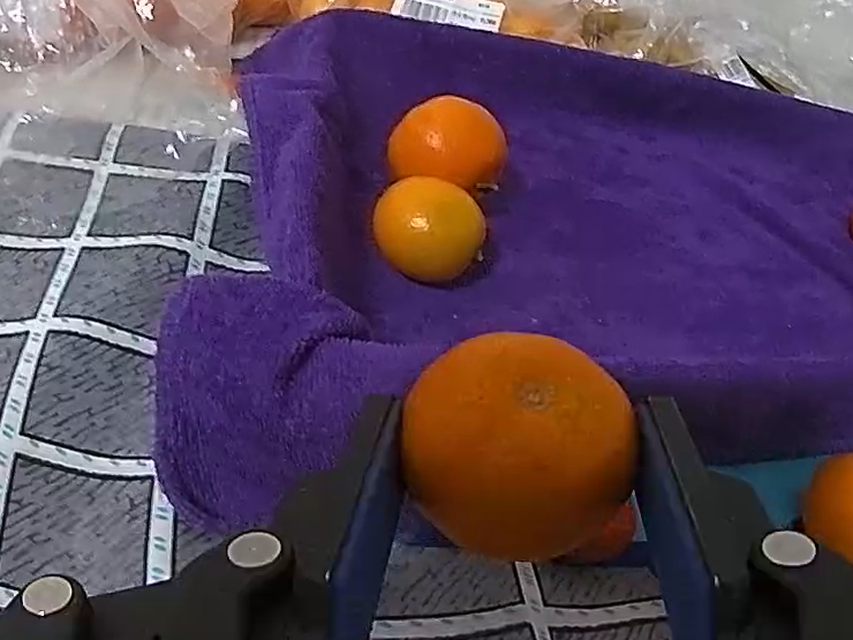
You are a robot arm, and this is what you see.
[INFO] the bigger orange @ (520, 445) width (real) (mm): 37
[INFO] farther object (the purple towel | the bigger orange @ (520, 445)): purple towel
